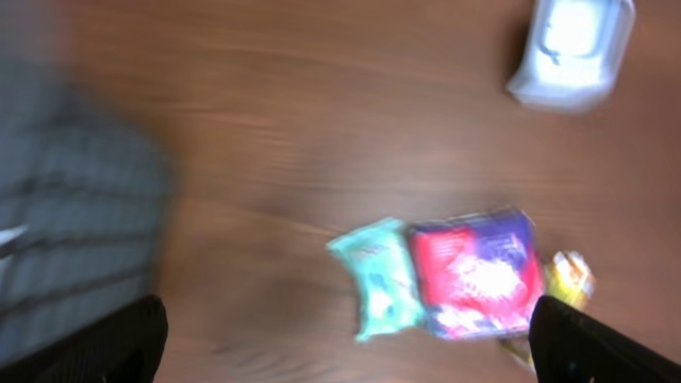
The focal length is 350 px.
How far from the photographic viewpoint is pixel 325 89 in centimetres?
44.7

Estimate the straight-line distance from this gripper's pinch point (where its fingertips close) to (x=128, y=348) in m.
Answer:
0.051

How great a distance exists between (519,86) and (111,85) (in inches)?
20.40

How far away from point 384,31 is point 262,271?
34.8 centimetres

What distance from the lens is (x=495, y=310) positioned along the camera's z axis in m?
0.366

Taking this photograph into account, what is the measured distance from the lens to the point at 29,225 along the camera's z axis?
0.204 metres

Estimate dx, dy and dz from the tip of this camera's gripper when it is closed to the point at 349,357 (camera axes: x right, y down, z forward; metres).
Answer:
(0.010, 0.165, 0.318)

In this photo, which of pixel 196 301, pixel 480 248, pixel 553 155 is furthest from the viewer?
pixel 553 155

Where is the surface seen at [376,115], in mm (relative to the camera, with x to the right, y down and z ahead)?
(44, -100, 445)

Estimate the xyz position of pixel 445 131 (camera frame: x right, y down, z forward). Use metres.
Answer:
(0.133, -0.079, 0.445)

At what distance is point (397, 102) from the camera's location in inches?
17.61

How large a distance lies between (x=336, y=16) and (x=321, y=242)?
0.975ft

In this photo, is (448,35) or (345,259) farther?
(448,35)

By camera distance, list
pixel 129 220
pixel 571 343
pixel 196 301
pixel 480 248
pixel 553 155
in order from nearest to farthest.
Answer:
pixel 571 343, pixel 129 220, pixel 480 248, pixel 196 301, pixel 553 155

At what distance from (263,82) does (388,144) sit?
0.592 feet

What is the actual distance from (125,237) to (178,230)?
111 mm

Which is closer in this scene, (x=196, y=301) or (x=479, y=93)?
(x=196, y=301)

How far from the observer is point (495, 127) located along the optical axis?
447 mm

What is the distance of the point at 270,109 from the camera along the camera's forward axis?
44.2cm

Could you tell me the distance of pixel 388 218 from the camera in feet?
1.417

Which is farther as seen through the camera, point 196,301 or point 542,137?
point 542,137

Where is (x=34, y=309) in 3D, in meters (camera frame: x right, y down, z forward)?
(-0.194, 0.073, 0.216)

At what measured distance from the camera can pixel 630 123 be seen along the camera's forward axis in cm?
45.1

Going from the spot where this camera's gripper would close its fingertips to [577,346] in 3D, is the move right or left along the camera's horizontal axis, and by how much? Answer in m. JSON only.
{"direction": "right", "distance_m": 0.049}

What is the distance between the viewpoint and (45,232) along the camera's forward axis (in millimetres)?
216

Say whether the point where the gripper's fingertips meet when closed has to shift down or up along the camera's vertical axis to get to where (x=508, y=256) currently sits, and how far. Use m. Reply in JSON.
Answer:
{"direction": "down", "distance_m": 0.035}

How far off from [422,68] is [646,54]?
1.002 ft
